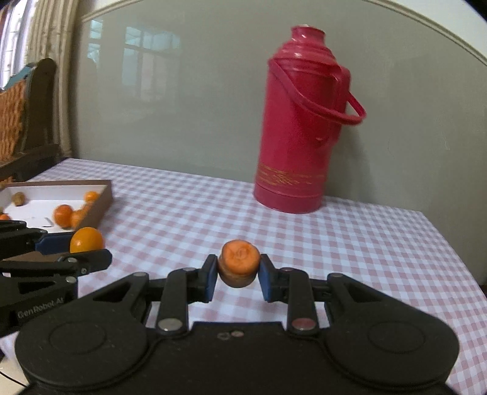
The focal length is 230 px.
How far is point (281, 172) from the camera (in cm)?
41.5
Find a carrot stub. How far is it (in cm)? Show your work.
Position in the image: (239, 259)
Edges: (230, 286), (245, 241)
Apparent size = √((245 - 230)² + (286 - 241)²) = 47 px
Real size ≈ 2.9 cm
Depth = focal length · real size / apparent size = 230 · 2.9 / 47 = 14.2 cm
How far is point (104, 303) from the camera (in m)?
0.061
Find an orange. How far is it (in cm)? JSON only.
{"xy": [88, 239], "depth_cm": 17.0}
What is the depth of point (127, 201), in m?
0.424
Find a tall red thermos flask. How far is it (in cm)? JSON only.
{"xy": [288, 184], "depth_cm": 41.7}
